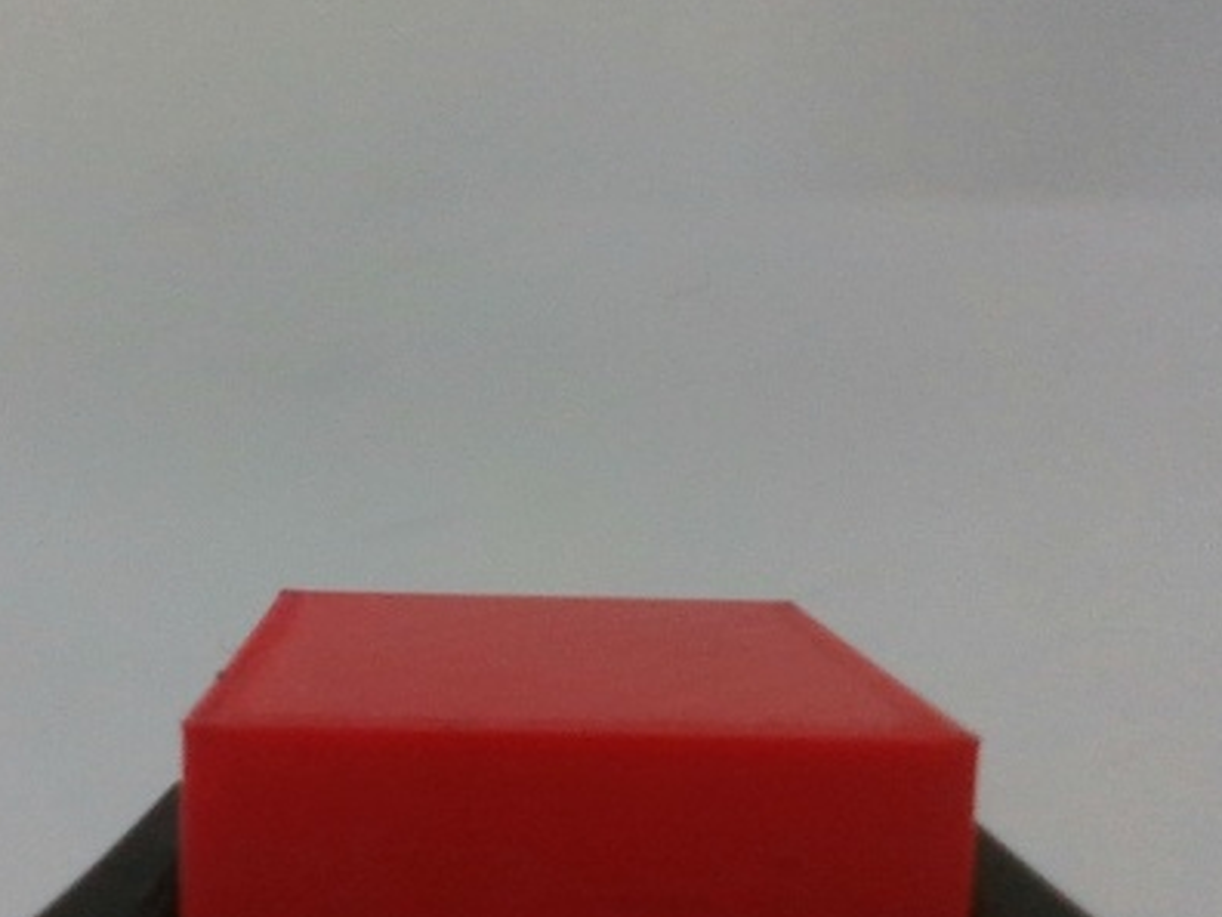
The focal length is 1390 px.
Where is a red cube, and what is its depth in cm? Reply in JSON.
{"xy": [581, 835], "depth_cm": 9.3}
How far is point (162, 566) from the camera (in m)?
0.245
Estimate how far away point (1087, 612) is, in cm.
24.7
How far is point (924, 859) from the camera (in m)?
0.100
